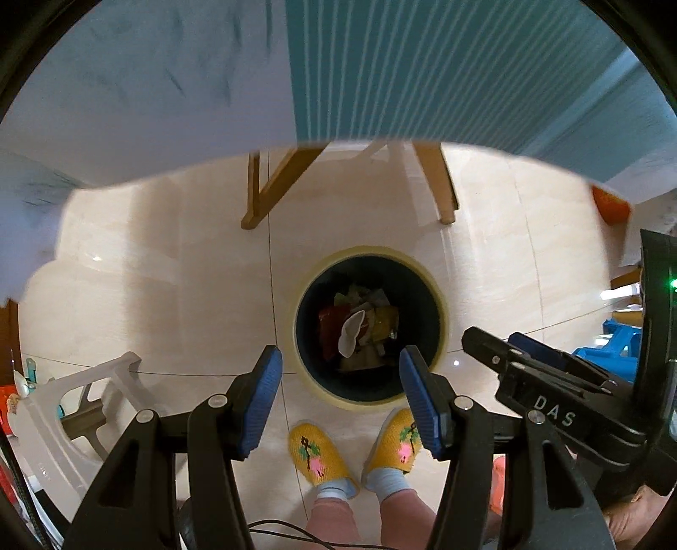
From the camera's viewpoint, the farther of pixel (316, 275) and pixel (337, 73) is pixel (316, 275).
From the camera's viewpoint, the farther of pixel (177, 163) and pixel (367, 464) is pixel (367, 464).
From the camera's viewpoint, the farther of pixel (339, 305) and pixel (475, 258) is pixel (475, 258).
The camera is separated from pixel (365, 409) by 13.2 in.
